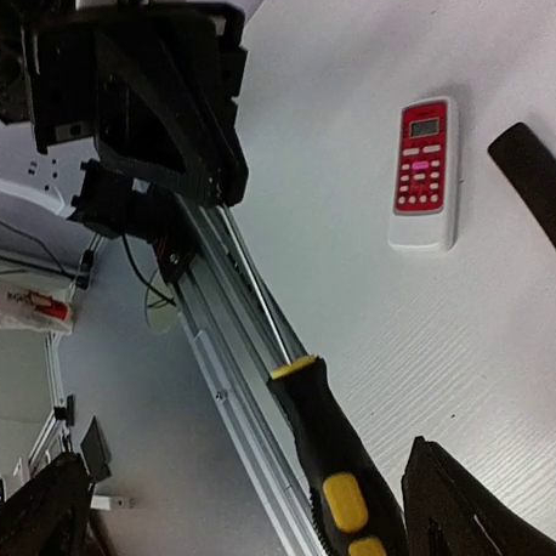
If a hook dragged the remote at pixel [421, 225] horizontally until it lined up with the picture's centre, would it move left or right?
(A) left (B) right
A

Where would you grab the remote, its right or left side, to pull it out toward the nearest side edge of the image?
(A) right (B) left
A

